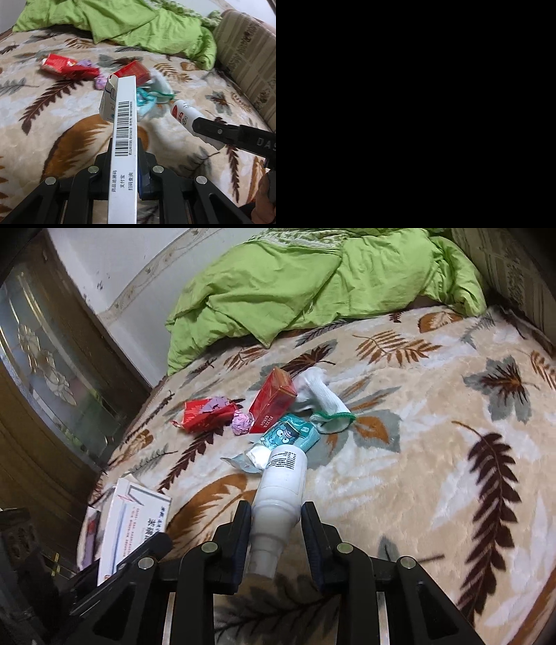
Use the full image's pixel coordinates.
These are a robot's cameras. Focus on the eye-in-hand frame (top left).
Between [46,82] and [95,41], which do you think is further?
[95,41]

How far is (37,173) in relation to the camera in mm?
122

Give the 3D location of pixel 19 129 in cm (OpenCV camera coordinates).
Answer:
(-17.0, 2.9, 15.0)

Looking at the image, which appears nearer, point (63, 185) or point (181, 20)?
point (63, 185)

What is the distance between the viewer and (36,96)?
0.686 feet

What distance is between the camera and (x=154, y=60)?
0.522m

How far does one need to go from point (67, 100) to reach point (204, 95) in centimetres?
39.5

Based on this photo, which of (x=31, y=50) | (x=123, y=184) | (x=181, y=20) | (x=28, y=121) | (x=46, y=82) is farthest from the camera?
(x=181, y=20)

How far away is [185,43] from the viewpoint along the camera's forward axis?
2.067ft

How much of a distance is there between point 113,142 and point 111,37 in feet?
1.779

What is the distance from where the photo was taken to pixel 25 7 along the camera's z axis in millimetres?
395

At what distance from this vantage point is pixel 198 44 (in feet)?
2.289

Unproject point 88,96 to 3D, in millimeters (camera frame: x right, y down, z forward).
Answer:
(-95, -30, 260)

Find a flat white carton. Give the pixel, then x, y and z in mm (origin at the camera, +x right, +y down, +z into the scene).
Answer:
(123, 147), at (-8, 19, 74)

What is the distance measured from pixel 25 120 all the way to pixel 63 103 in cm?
7.6

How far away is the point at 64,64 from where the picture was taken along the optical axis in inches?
11.15

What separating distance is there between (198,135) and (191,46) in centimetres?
71.1

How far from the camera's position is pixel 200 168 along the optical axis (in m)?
0.204

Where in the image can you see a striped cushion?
[250,54]
